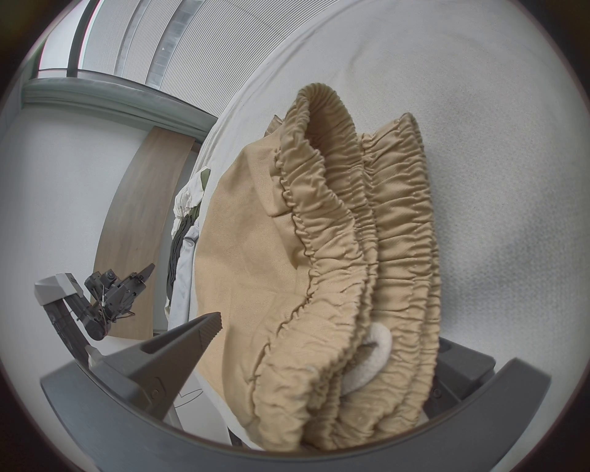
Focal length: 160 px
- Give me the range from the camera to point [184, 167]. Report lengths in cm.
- About 102.7 cm.
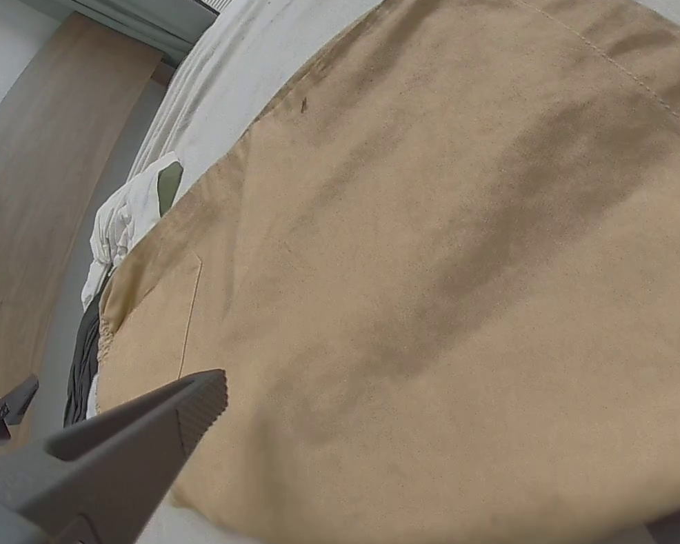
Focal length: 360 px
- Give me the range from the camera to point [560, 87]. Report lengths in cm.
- About 7.7 cm.
